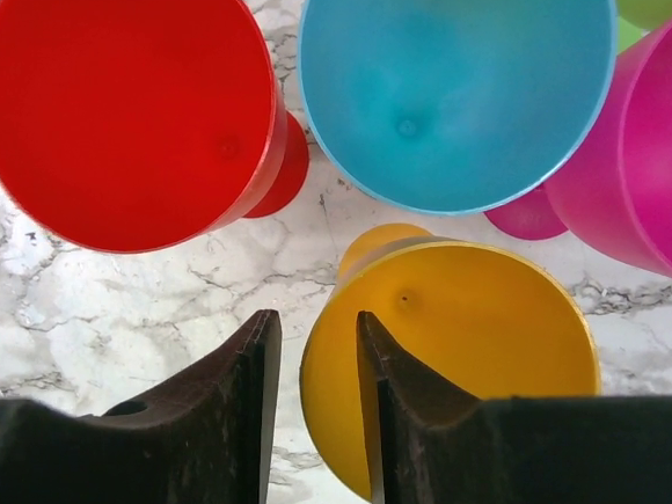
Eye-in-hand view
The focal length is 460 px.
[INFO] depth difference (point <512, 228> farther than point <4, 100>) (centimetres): 15.5
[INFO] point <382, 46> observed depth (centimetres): 16.4
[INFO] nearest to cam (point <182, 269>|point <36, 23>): point <36, 23>
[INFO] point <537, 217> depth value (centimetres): 28.1
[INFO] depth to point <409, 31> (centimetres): 16.1
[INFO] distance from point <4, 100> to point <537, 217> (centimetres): 26.8
